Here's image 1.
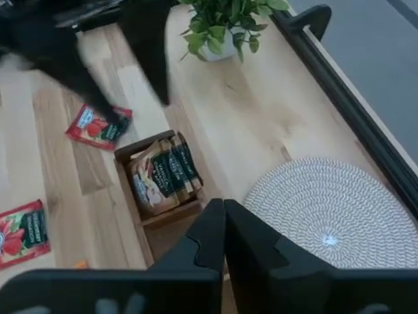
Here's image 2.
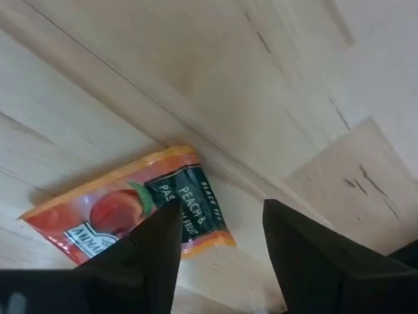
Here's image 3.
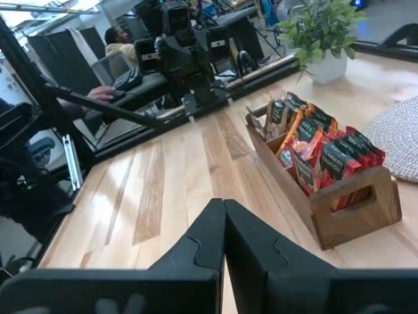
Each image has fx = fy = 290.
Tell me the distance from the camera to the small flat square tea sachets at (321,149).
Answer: about 12.1 inches
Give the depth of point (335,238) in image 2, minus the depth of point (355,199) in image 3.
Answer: -7.5 inches
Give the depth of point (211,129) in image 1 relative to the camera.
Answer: about 15.4 inches
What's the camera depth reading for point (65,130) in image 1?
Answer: about 15.3 inches
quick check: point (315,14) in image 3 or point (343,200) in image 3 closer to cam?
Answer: point (343,200) in image 3
